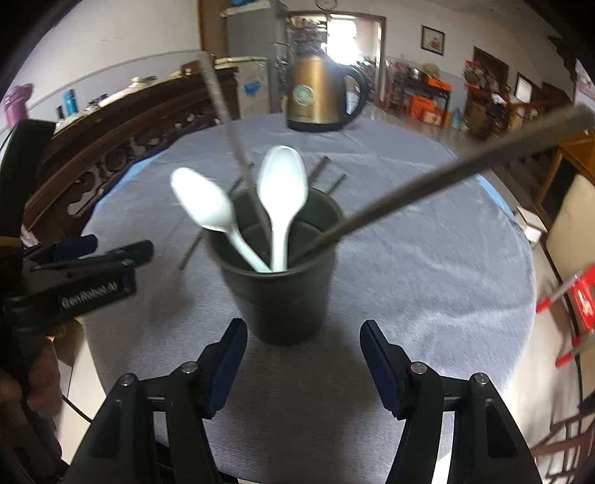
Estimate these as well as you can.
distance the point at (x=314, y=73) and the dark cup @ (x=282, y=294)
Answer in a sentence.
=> The distance from the point at (x=314, y=73) to the dark cup @ (x=282, y=294) is 51.5 cm.
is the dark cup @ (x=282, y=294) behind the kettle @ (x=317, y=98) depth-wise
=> no
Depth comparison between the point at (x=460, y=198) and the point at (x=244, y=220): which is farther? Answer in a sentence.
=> Of the point at (x=460, y=198) and the point at (x=244, y=220), the one farther from the camera is the point at (x=460, y=198).
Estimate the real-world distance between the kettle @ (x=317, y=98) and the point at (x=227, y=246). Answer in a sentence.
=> A string stretched from the kettle @ (x=317, y=98) to the point at (x=227, y=246) would measure 46.6 cm.
